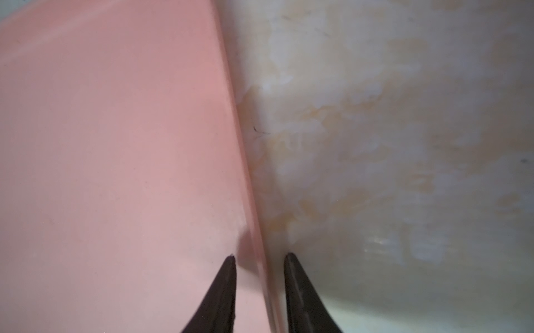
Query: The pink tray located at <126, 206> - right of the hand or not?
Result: Nope.
